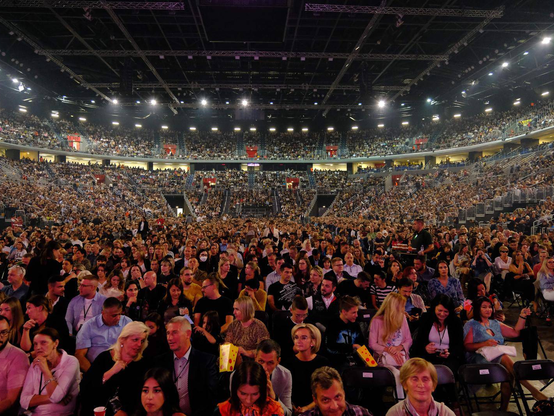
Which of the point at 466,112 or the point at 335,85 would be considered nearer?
the point at 335,85

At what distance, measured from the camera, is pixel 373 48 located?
16543 mm

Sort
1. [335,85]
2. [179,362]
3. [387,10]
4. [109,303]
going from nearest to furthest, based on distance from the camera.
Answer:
[179,362] < [109,303] < [387,10] < [335,85]

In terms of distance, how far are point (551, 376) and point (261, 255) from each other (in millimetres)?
5741

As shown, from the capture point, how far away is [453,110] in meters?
33.7

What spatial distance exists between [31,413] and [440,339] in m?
3.87

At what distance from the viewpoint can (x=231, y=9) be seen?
12.4m

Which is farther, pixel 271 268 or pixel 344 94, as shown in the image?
pixel 344 94

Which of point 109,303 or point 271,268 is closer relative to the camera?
point 109,303

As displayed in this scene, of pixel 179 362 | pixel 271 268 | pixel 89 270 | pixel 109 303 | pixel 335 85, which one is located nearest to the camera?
pixel 179 362

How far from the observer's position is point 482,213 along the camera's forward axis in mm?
16420

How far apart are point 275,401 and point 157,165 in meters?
43.6

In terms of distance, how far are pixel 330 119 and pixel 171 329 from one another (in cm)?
3614

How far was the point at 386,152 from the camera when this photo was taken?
3696 cm

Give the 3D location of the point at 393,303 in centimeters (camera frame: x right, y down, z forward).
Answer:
(124, 101, 356)

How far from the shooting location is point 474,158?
106ft

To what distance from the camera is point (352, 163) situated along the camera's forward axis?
138 feet

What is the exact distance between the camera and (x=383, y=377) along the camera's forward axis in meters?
2.98

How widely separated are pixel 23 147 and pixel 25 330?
3259 cm

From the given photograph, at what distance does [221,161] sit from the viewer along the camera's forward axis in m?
39.1

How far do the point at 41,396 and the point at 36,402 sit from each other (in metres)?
0.06

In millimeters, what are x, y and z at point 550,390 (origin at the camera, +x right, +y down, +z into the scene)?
(3179, 2112, 3885)

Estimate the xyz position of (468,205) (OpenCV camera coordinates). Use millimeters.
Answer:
(9784, -118, 17095)
